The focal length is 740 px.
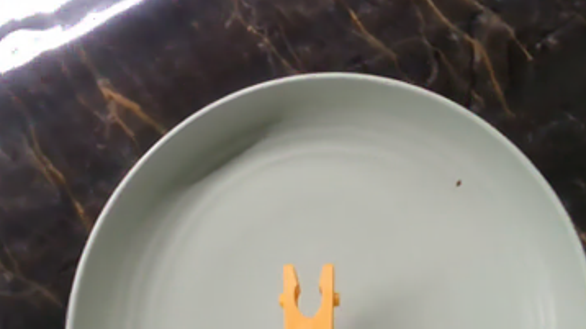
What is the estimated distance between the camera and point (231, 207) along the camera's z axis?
12.14 inches

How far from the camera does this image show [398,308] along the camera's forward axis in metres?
0.30

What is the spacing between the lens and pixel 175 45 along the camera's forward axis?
1.085ft

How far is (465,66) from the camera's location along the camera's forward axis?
0.33 meters

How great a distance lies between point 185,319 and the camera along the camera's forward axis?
0.983 feet

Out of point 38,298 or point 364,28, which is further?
point 364,28

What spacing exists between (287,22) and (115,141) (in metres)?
0.09

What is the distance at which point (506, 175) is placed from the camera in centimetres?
29.4

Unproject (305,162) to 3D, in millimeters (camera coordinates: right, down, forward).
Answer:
(5, -1, 311)

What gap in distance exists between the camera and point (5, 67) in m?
0.33

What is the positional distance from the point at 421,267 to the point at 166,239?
105mm

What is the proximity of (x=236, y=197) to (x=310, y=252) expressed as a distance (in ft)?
0.13

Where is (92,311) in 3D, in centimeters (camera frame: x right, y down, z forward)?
(-7.5, 5.5, 28.2)

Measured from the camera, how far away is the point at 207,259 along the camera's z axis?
0.30m

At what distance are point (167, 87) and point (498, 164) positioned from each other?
0.14 meters

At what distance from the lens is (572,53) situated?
32.7 cm

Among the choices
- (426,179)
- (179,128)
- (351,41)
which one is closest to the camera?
(179,128)

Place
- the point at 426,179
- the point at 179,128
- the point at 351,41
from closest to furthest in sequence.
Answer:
the point at 179,128, the point at 426,179, the point at 351,41

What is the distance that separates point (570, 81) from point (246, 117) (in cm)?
14.5

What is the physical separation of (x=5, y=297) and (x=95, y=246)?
0.06 m

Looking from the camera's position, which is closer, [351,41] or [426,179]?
[426,179]

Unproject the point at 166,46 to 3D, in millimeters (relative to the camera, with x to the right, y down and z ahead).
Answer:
(-56, -52, 331)

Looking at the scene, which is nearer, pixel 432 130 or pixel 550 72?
pixel 432 130
